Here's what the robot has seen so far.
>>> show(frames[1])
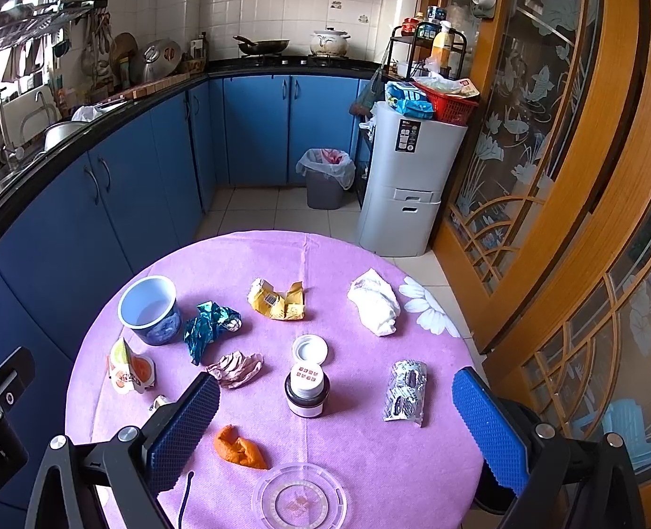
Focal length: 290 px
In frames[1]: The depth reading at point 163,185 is 36.9 inches.
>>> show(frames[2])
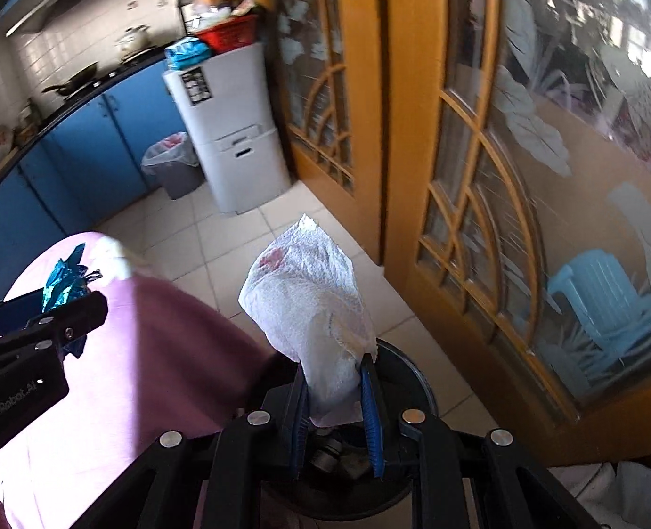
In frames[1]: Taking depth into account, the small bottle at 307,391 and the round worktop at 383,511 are 5.8 inches apart.
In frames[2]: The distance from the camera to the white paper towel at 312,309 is 4.6 inches.
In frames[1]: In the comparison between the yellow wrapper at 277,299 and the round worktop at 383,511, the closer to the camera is the round worktop.
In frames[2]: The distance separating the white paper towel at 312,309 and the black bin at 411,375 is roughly 9.1 inches.
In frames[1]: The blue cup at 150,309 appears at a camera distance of 13.4 inches.
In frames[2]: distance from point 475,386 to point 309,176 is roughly 38.6 inches
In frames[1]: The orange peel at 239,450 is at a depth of 8.8 inches.
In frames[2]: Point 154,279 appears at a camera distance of 11.2 inches.
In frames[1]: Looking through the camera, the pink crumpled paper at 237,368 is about 11.3 inches away.
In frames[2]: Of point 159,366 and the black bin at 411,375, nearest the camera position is point 159,366.
